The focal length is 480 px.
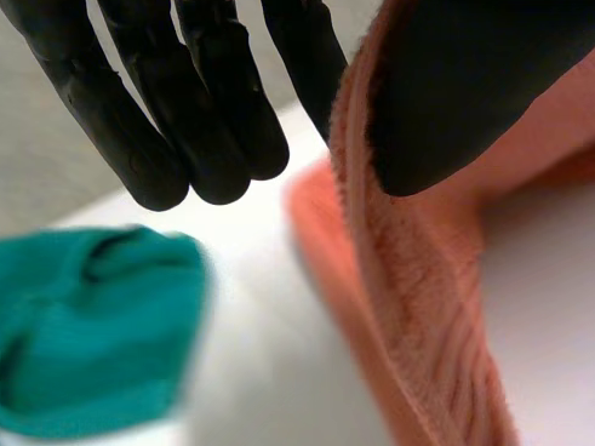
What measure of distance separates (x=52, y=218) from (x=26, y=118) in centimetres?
13.2

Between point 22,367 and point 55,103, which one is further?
point 55,103

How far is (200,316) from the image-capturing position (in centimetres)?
27.8

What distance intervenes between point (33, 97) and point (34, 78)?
0.02 metres

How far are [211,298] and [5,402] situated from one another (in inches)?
4.86

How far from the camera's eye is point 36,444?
0.23m

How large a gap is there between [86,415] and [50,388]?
0.114 ft

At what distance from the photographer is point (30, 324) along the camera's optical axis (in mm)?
297

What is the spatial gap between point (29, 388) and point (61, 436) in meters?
0.04

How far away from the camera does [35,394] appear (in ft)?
0.84

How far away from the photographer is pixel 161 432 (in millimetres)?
223

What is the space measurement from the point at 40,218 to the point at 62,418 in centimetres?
43.0

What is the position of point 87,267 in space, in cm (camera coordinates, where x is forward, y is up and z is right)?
(34.6, -3.3, -15.6)

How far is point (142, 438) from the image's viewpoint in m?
0.22

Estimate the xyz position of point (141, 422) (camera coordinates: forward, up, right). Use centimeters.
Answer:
(23.0, -9.7, -7.6)

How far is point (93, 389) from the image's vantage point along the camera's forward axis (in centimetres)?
25.3

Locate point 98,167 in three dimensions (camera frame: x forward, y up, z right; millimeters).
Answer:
(600, 71, -257)

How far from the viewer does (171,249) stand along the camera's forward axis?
337mm

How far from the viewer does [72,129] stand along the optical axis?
1.886ft
